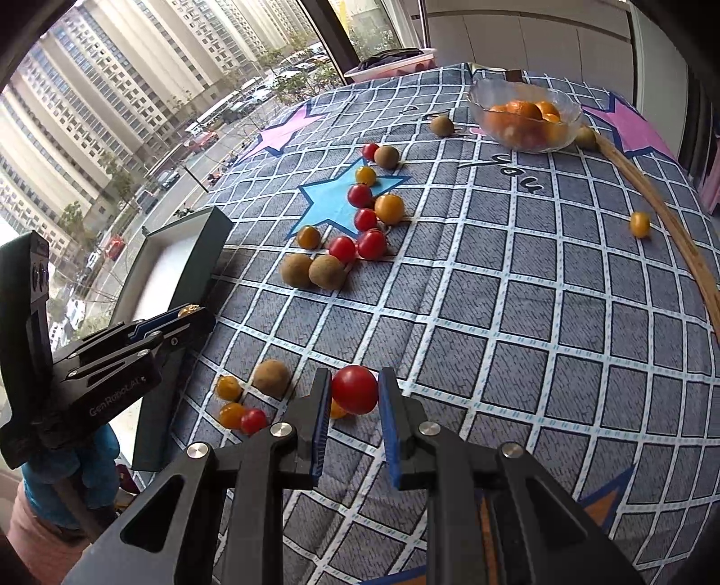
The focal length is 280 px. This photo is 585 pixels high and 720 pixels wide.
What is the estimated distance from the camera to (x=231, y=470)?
6.2 cm

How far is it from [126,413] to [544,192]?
50.6 centimetres

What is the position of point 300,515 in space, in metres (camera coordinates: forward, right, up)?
(0.135, -0.033, -0.130)

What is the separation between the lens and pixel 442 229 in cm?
19.9

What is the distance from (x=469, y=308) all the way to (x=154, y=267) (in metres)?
0.437

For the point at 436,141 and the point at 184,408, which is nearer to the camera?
the point at 184,408

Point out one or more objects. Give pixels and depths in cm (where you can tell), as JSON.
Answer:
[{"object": "box", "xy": [180, 266]}, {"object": "red cherry tomato", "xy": [354, 389], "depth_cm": 11.1}, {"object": "wooden stick", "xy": [662, 212]}]

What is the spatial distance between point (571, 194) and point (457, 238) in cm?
11.9

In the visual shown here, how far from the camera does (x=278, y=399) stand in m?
0.183

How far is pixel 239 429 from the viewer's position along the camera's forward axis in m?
0.181

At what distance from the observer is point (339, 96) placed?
448 mm

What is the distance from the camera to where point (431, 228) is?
20.2 centimetres

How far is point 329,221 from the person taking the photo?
253 millimetres

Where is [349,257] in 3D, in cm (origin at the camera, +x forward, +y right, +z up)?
(21.0, -0.3, 3.8)

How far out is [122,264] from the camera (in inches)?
107.25

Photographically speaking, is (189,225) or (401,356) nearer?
(401,356)

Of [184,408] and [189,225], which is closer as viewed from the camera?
[184,408]

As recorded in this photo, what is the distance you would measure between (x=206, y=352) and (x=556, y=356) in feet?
0.914
